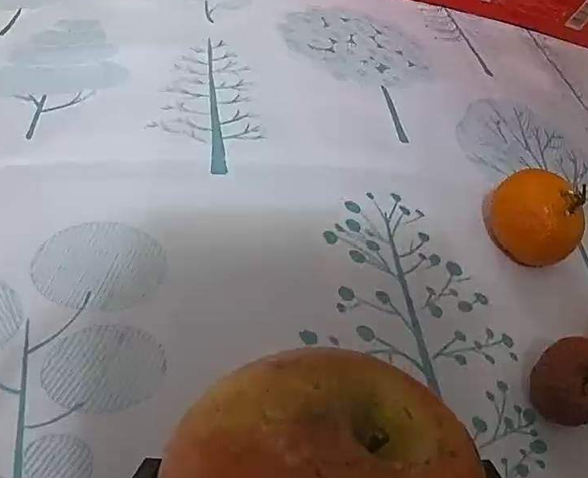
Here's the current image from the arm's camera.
Query: The spot at pixel (436, 323) or the spot at pixel (56, 415): which one is farther away from the camera?
Result: spot at pixel (436, 323)
Query: Check whether the spot at pixel (450, 336) lies at a greater depth than the spot at pixel (211, 130).
Result: No.
Query: Range to the spot at pixel (487, 130) (centimetres)? Just the number.
Result: 24.0
Query: How far from the camera would you say the spot at pixel (163, 147) is (centimetres)? Just the number.
Result: 18.4
Query: For this image, is the spot at pixel (220, 373) less than 6 cm away from the camera?
Result: No.
